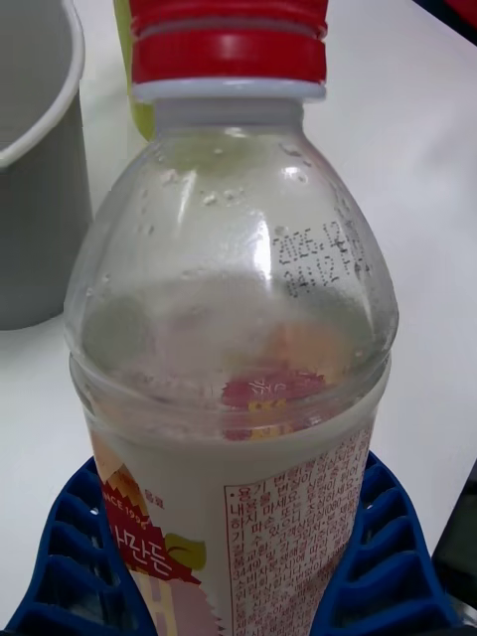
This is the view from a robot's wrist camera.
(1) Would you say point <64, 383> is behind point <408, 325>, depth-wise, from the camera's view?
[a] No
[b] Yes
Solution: [a] No
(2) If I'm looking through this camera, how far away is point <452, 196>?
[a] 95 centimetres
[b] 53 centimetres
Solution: [b] 53 centimetres
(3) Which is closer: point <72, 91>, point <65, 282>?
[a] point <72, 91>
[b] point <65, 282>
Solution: [a] point <72, 91>
